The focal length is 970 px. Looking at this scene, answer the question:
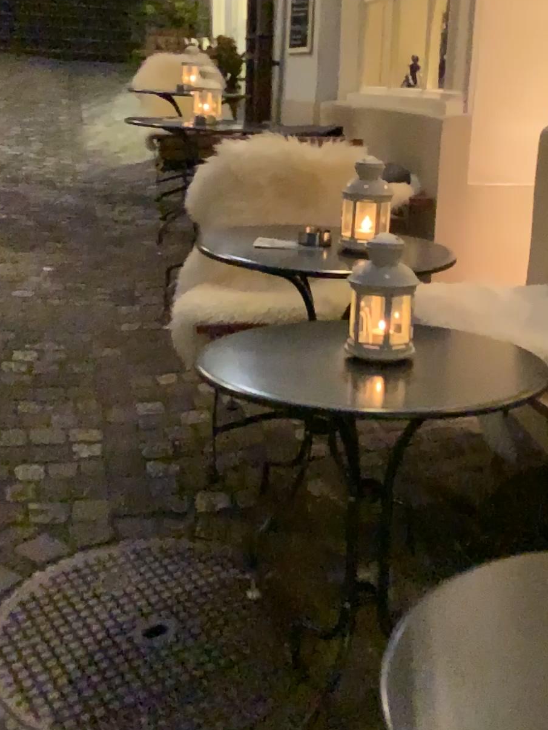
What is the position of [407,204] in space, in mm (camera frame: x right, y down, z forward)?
(516, -620, 3706)

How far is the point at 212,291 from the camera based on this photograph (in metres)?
2.60

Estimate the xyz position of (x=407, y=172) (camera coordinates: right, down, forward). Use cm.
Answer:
(54, -77, 386)

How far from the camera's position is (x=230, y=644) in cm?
207

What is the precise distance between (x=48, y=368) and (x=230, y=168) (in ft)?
3.31

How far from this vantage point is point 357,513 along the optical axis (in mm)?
2217

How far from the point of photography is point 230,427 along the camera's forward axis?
2.85 m

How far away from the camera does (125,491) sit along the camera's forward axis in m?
2.63

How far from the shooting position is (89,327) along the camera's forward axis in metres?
3.72

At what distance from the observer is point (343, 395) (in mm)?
1417

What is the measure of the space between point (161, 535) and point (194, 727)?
0.67 metres

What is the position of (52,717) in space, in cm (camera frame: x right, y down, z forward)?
(-41, 66, 185)

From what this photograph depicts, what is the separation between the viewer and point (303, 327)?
192 centimetres

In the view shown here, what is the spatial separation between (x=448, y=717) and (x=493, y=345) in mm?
878

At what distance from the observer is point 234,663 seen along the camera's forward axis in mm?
2012
